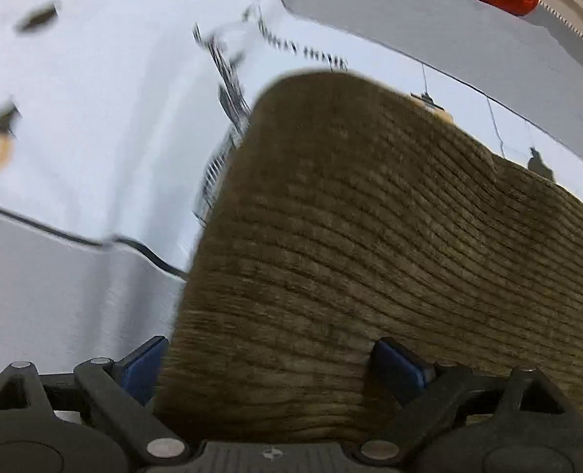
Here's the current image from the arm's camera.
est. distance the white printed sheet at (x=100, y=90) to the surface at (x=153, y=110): 5 cm
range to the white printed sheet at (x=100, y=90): 25 cm
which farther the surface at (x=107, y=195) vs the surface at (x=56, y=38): the surface at (x=56, y=38)
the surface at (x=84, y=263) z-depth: 19 cm
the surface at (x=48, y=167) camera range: 21 cm
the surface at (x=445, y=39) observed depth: 44 cm
